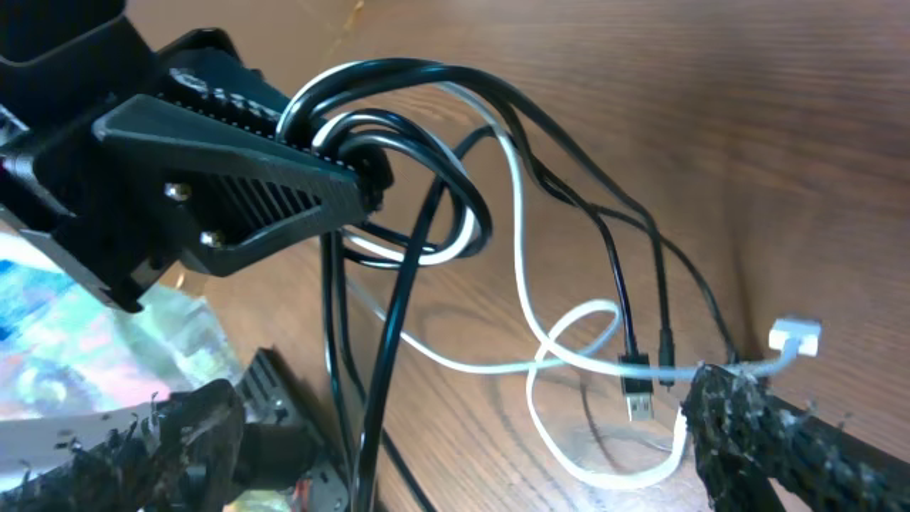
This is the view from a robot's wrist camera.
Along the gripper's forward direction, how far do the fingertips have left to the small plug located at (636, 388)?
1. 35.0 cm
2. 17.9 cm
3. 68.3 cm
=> 2
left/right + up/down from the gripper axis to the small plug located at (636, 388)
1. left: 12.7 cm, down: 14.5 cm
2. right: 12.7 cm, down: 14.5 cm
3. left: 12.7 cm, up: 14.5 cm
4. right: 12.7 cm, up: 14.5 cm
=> 2
